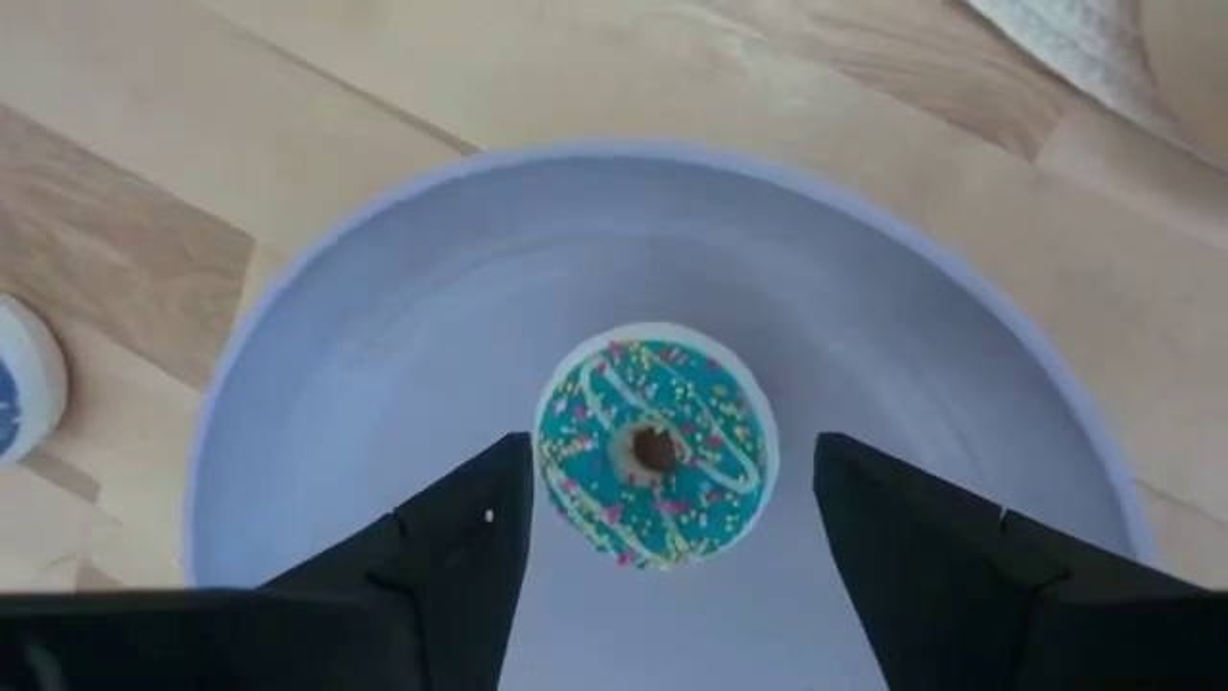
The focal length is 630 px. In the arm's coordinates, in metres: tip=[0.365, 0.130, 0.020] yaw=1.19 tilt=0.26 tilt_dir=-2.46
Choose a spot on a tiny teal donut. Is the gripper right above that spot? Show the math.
Tiny teal donut: pixel (653, 452)
Where the gripper would land: (679, 457)
Offset right in the image ≈ -0.004 m
Offset up in the image ≈ 0.000 m
Image right, in the arm's axes = (cos(yaw), sin(yaw)) = (cos(1.19), sin(1.19)) = (0.372, 0.928)
Image up, in the arm's axes = (-sin(yaw), cos(yaw)) = (-0.928, 0.372)
Move = offset right × image right + offset up × image up = -0.004 × (0.372, 0.928) + 0.000 × (-0.928, 0.372) = (-0.001, -0.004) m
Goal = tip + move = (0.365, 0.130) + (-0.001, -0.004) = (0.364, 0.126) m
Length of the move = √((-0.001)² + (-0.004)²) = 0.004 m
Lined up (within 0.02 m)? 0.004 < 0.02, so yes
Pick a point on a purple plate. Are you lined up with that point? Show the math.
Purple plate: pixel (348, 386)
Where the gripper would land: (679, 457)
Offset right in the image ≈ -0.074 m
Offset up in the image ≈ 0.005 m
Image right, in the arm's axes = (cos(yaw), sin(yaw)) = (cos(1.19), sin(1.19)) = (0.372, 0.928)
Image up, in the arm's axes = (-sin(yaw), cos(yaw)) = (-0.928, 0.372)
Move = offset right × image right + offset up × image up = -0.074 × (0.372, 0.928) + 0.005 × (-0.928, 0.372) = (-0.032, -0.067) m
Goal = tip + move = (0.365, 0.130) + (-0.032, -0.067) = (0.333, 0.063) m
Length of the move = √((-0.032)² + (-0.067)²) = 0.074 m
Lined up (within 0.02 m)? 0.074 ≥ 0.02, so no
